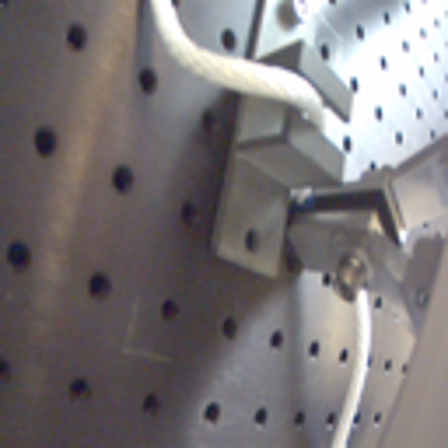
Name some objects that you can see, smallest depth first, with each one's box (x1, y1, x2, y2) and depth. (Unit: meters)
white rope: [150, 0, 322, 130], 0.094 m
gray metal bracket: [214, 42, 354, 276], 0.115 m

